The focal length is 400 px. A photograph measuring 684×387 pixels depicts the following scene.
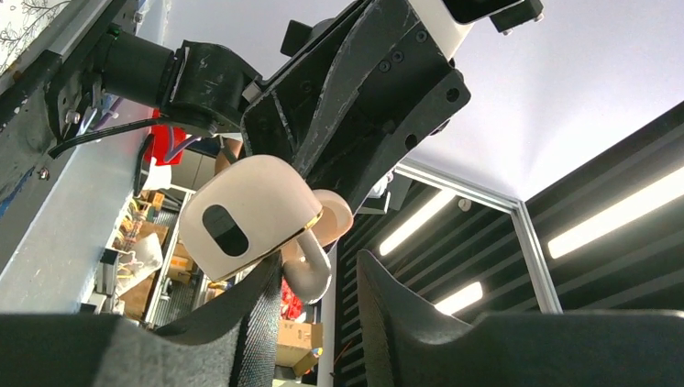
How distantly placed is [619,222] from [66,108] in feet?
7.63

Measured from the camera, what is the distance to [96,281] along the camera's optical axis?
738mm

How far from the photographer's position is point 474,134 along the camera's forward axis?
2.900 feet

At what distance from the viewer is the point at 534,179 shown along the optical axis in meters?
1.00

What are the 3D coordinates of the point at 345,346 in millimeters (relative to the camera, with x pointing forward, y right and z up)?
(4641, 33, -1818)

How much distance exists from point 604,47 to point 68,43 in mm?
787

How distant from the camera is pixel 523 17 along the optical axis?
205 mm

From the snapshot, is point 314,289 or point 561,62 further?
point 561,62

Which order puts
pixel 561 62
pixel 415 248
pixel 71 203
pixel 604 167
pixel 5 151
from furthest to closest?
1. pixel 415 248
2. pixel 604 167
3. pixel 561 62
4. pixel 71 203
5. pixel 5 151

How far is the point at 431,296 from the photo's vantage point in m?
3.37

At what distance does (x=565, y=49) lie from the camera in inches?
27.75

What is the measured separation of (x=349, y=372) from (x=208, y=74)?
180.40 inches

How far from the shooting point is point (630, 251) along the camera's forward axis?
6.422 ft

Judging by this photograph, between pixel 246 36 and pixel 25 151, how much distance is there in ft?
1.57

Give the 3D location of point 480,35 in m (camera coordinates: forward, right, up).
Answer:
(0.689, 0.237, 0.271)

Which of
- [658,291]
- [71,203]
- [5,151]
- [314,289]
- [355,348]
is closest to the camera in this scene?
[314,289]

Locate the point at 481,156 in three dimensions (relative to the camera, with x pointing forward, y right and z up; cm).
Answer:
(94.3, 32.8, 8.7)

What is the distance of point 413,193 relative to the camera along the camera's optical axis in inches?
152.40

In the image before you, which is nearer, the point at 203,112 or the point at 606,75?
the point at 203,112

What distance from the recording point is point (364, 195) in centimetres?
18.1

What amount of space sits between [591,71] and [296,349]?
3.88 m

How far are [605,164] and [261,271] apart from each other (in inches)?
99.97

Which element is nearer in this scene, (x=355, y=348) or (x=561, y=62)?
(x=561, y=62)
